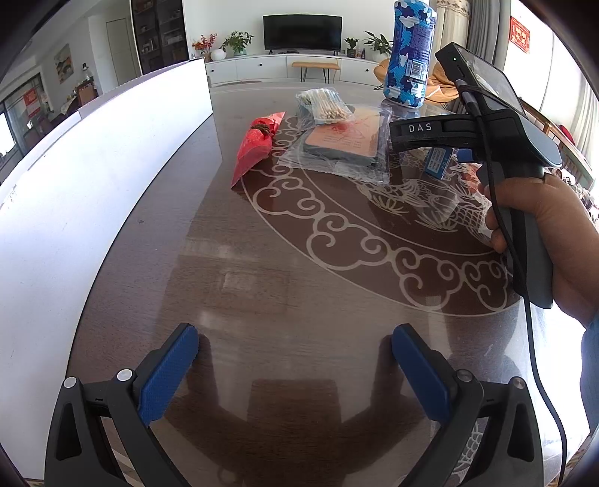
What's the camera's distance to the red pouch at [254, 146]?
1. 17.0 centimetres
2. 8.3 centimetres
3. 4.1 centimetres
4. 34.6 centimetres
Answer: 1. 17.0 centimetres
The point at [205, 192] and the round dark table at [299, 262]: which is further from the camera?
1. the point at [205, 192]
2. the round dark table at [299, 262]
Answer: 1. the point at [205, 192]
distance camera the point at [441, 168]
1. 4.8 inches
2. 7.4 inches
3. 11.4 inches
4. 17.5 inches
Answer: 2. 7.4 inches
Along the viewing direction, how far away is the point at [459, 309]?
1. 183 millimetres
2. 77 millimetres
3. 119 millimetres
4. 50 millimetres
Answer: 3. 119 millimetres
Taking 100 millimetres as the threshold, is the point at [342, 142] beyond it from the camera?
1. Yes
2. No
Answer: 1. Yes
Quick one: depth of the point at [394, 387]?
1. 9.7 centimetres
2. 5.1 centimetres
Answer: 1. 9.7 centimetres
